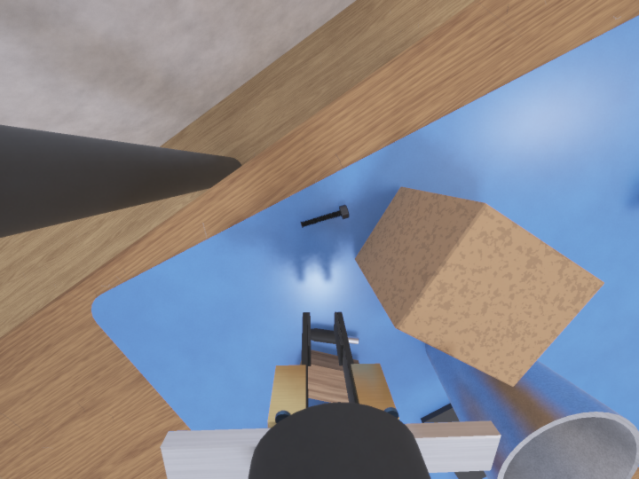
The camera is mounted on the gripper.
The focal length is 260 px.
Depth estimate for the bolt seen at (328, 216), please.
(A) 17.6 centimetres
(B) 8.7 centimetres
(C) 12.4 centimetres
A
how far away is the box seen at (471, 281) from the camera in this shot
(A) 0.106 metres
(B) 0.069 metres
A
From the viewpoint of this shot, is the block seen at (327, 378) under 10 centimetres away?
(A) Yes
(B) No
B
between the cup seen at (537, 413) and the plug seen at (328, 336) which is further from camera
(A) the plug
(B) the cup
A
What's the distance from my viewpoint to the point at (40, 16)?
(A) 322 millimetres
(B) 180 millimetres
A
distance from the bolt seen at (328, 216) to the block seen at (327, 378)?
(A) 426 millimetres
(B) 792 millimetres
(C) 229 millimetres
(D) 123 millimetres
D
